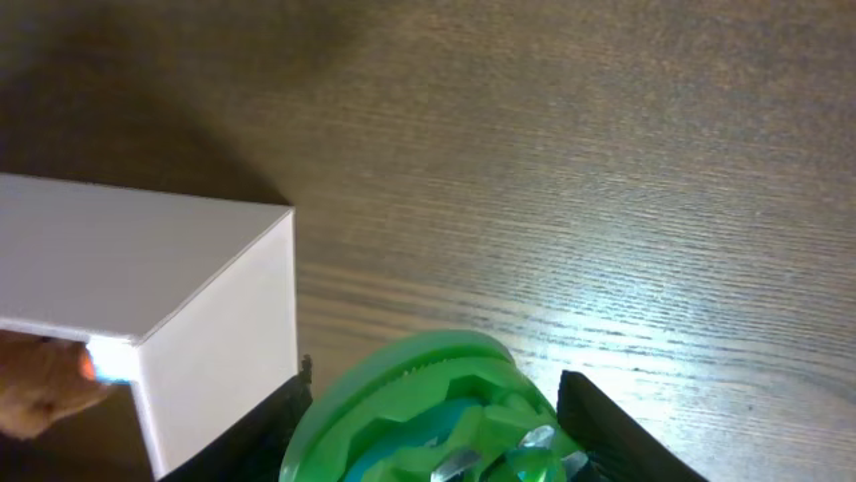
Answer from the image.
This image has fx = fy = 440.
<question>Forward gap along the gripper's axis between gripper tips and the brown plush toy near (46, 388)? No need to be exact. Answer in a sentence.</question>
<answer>The approach depth from the fingertips to the brown plush toy near (46, 388) is about 6cm.</answer>
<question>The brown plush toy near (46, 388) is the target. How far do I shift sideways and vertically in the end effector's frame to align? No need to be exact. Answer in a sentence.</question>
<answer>The in-plane displacement from the gripper axis to the brown plush toy near (46, 388) amounts to 15cm left and 6cm down.</answer>
